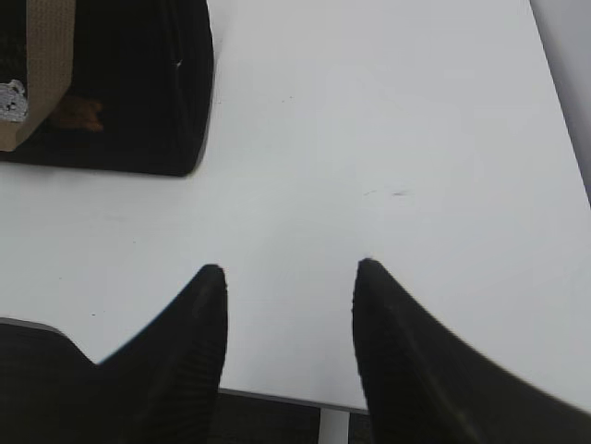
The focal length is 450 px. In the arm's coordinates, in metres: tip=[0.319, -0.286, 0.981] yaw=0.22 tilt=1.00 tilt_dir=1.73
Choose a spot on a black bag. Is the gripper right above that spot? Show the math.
Black bag: pixel (139, 83)
Where the gripper would land: (259, 417)
Gap right in the picture ≈ -0.090 m
Gap up in the picture ≈ 0.193 m
Picture right, in the arm's axes = (cos(yaw), sin(yaw)) = (cos(0.22), sin(0.22)) = (0.976, 0.218)
Picture up, in the arm's axes = (-sin(yaw), cos(yaw)) = (-0.218, 0.976)
Move = gap right × picture right + gap up × picture up = -0.090 × (0.976, 0.218) + 0.193 × (-0.218, 0.976) = (-0.130, 0.169) m
New position = tip + move = (0.319, -0.286) + (-0.130, 0.169) = (0.189, -0.117) m
Length of the move = √((-0.130)² + 0.169²) = 0.213 m
Lined up (within 0.02 m)? 0.213 ≥ 0.02, so no
